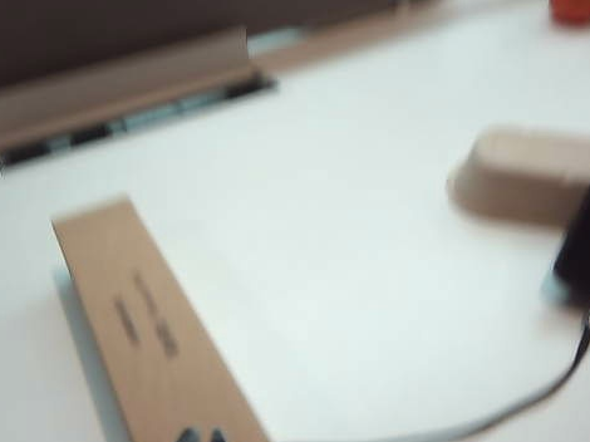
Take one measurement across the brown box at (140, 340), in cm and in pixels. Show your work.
Actual size: about 6.3 cm
Edge pixels: (102, 354), (199, 319)
Size in the image = sqrt((199 - 102)^2 + (354 - 319)^2) = 103 px
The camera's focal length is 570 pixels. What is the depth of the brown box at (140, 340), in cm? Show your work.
Depth = focal length * actual size / size in the image = 570 * 6.3 / 103 = 34.9 cm
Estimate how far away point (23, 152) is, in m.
0.689
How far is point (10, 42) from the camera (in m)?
0.702
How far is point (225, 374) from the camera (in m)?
0.335
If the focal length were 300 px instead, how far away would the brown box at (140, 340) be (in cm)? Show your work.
Depth = focal length * actual size / size in the image = 300 * 6.3 / 103 = 18.3 cm
